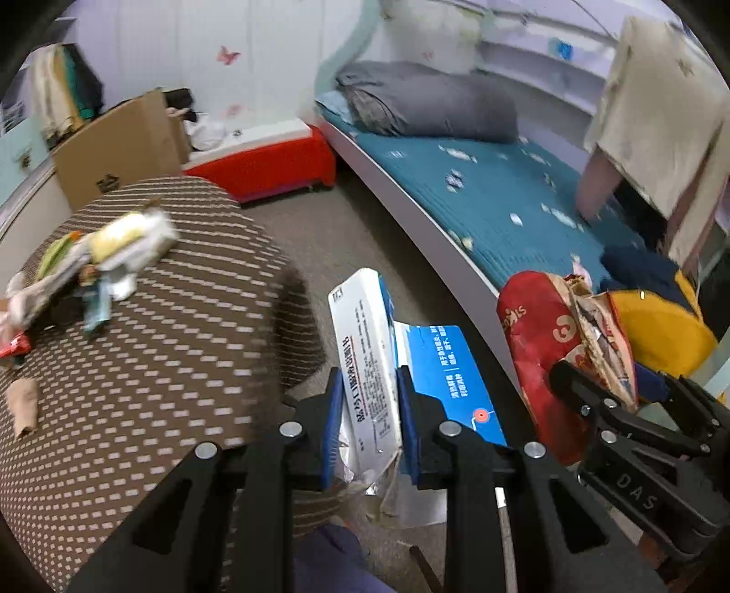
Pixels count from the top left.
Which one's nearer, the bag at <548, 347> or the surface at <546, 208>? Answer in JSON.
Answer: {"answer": "bag at <548, 347>"}
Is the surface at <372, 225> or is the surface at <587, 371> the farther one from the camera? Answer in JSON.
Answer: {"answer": "surface at <372, 225>"}
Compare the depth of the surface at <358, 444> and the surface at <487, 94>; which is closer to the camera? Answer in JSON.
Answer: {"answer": "surface at <358, 444>"}
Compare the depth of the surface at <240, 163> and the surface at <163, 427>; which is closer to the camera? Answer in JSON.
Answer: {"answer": "surface at <163, 427>"}
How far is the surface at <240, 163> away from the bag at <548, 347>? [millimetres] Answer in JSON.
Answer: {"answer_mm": 1438}
